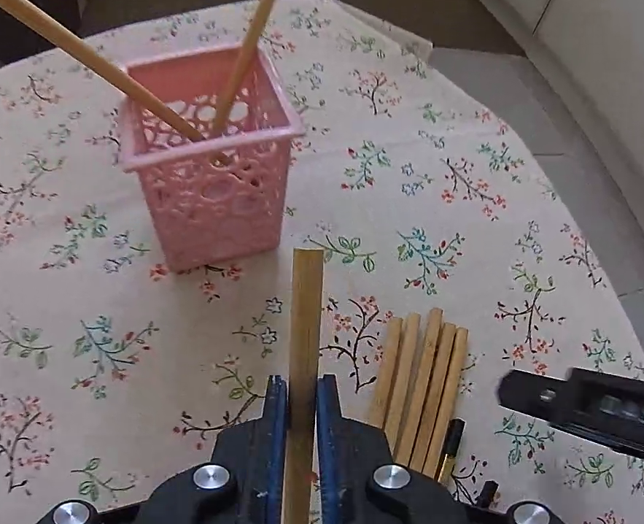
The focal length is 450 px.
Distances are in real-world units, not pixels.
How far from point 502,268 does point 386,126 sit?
0.467 ft

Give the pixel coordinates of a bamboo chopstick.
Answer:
(305, 314)

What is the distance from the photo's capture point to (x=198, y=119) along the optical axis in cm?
23.7

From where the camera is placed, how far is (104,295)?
9.48 inches

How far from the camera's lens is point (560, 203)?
0.332 meters

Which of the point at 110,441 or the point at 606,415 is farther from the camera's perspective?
the point at 110,441

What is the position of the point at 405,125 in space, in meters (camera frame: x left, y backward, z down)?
(-0.067, -0.348, -0.110)

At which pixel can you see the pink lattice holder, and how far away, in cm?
[206, 167], 18.8 cm

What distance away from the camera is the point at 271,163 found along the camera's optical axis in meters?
0.202

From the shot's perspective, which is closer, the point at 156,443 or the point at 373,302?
the point at 156,443

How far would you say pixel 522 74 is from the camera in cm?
89.3

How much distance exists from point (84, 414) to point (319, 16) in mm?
384

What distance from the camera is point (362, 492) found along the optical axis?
73 millimetres

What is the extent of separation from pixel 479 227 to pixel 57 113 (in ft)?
1.090

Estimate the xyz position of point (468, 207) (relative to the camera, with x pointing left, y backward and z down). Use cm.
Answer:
(-10.6, -31.3, -4.0)

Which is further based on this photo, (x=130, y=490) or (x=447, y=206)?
(x=447, y=206)

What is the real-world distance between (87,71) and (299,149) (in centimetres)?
19.8

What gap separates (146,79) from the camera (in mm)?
205

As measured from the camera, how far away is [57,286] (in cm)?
23.8
